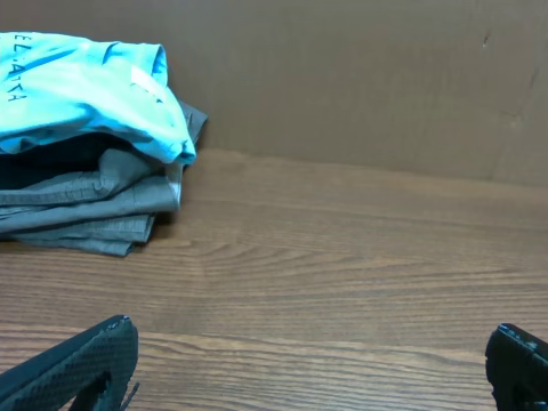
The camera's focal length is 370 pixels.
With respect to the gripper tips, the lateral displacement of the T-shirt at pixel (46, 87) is 24.4 cm to the left.
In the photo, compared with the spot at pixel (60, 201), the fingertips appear lower.
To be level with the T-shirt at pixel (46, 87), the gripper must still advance 27.5 cm.
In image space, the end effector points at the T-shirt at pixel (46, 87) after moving up.
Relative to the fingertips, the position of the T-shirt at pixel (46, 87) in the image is higher.
